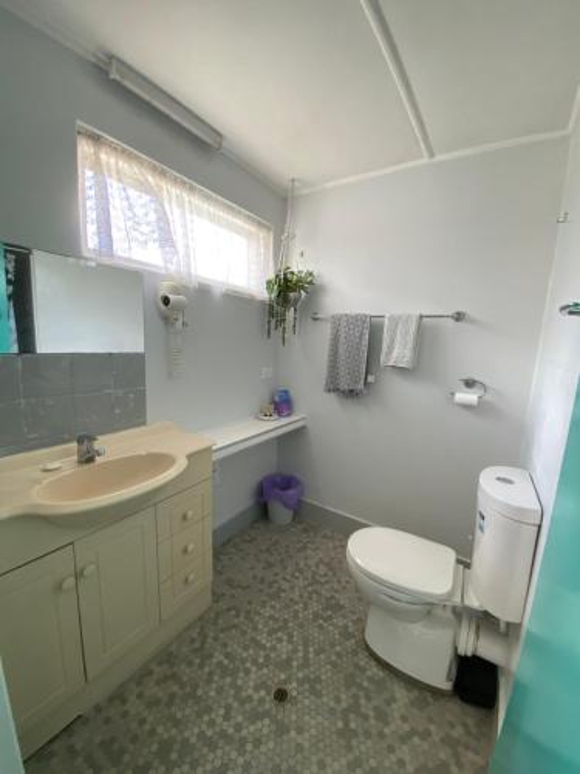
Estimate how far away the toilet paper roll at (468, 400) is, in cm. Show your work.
Edges: (453, 398), (480, 400)
True size ≈ 15.3 cm
Apparent size = √((480 - 453)² + (400 - 398)²) = 27 px
Focal length ≈ 300 px
Depth = focal length × true size / apparent size = 300 × 15.3 / 27 = 170.0 cm
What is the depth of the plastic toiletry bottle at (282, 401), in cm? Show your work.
Edges: (282, 388), (282, 417)
True size ≈ 22.7 cm
Apparent size = 417 - 388 = 29 px
Depth = focal length × true size / apparent size = 300 × 22.7 / 29 = 234.8 cm
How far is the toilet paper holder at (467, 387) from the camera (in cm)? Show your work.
Edges: (452, 391), (486, 391)
True size ≈ 20.1 cm
Apparent size = 486 - 452 = 34 px
Depth = focal length × true size / apparent size = 300 × 20.1 / 34 = 177.4 cm
